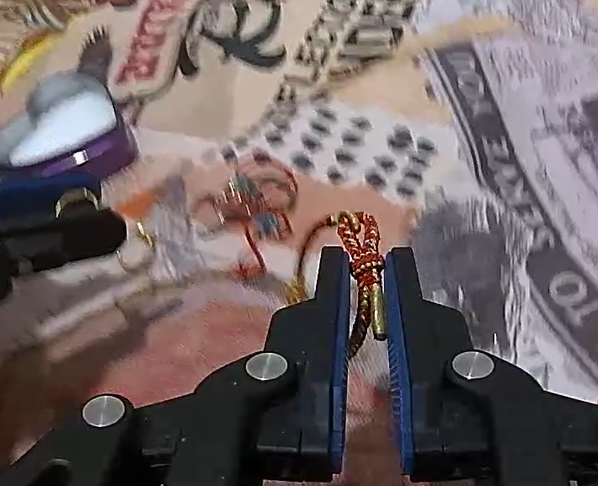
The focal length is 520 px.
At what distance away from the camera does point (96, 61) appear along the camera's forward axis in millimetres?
394

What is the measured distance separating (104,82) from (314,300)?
359mm

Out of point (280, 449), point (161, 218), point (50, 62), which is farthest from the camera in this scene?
point (50, 62)

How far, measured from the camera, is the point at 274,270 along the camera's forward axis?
0.21 metres

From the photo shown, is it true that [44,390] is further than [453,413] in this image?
Yes

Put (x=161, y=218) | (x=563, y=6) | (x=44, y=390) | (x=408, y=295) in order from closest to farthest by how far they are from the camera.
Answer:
(x=408, y=295)
(x=44, y=390)
(x=161, y=218)
(x=563, y=6)

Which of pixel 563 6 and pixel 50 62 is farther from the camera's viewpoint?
pixel 50 62

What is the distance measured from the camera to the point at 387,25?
0.34 metres

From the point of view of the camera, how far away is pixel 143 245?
0.779ft

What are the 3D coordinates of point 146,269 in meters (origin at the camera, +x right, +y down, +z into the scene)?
(-0.068, 0.013, 0.227)

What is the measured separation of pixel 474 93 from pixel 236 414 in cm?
22.7

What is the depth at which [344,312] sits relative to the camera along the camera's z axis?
9.9 centimetres

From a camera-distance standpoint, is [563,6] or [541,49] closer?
[541,49]

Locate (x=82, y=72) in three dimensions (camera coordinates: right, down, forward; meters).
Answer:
(-0.182, -0.132, 0.389)

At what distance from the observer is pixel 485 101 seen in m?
0.25

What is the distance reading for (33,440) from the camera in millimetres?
163

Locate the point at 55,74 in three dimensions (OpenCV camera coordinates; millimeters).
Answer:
(-208, -130, 387)

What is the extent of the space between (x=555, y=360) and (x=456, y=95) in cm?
14.7

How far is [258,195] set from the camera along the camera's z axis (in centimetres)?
23.9

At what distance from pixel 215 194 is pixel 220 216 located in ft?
0.04

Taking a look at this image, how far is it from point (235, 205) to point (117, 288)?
0.07 m

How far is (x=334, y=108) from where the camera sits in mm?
261

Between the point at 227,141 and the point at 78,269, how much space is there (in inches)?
5.31
